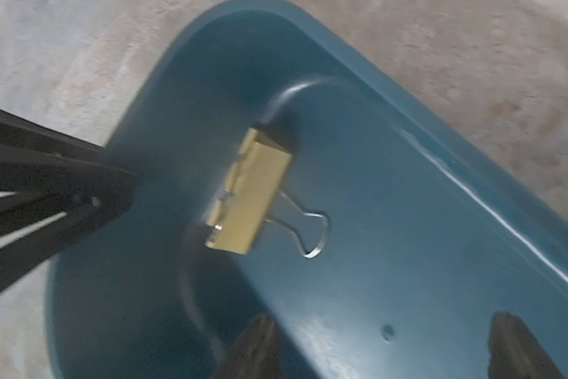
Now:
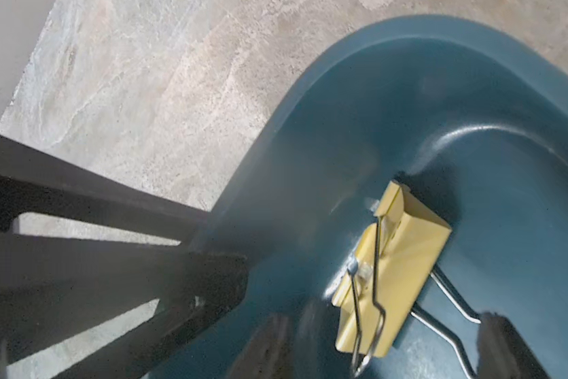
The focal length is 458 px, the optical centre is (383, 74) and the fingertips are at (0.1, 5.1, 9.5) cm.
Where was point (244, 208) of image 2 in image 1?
[132, 140]
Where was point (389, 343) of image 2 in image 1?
[249, 243]
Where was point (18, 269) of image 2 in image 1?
out of view
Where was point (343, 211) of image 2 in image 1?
[213, 155]
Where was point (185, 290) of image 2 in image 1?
[86, 190]
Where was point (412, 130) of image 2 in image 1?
[264, 91]
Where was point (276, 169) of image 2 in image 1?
[158, 114]
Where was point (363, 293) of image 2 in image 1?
[228, 206]
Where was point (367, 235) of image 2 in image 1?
[231, 170]
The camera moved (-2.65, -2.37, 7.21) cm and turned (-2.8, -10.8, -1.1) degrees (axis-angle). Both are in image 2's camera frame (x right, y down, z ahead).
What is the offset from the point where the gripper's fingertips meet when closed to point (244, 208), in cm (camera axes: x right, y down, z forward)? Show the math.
Match in image 1: (132, 140)
Lens distortion: small
With the camera's turn undone = (132, 140) rotated by (2.8, 10.8, 1.1) degrees = (235, 109)
Shift in y = 109 - 208 = -99 px
Pixels from centre = 109 - 74 = 35 px
Depth = (focal length · move down - pixels from centre · move ahead) / shift = (458 · (-2.37) - 35 · 7.21) / (-99) = (-1085.46 - 252.35) / (-99) = -1337.81 / (-99) = 13.5 cm
Right of the camera ≈ -4.1 cm
Down from the camera ≈ 3.7 cm
From the fingertips = (right, down, depth) - fingertips = (-4.1, 3.7, 13.5) - (0.1, 5.1, 9.5) = (-4.2, -1.4, 4.0) cm
Between the fingers? no
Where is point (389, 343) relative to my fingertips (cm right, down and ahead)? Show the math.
Match in image 1: (249, 243)
Lens distortion: small
With the camera's turn undone = (249, 243) rotated by (2.8, 10.8, 1.1) degrees = (337, 211)
Shift in y = 211 - 343 = -132 px
Pixels from centre = 211 - 74 = 137 px
Depth = (focal length · move down - pixels from centre · move ahead) / shift = (458 · (-2.37) - 137 · 7.21) / (-132) = (-1085.46 - 987.77) / (-132) = -2073.23 / (-132) = 15.7 cm
Right of the camera ≈ 0.2 cm
Down from the camera ≈ 8.5 cm
From the fingertips = (right, down, depth) - fingertips = (0.2, 8.5, 15.7) - (0.1, 5.1, 9.5) = (0.1, 3.4, 6.2) cm
Between the fingers? no
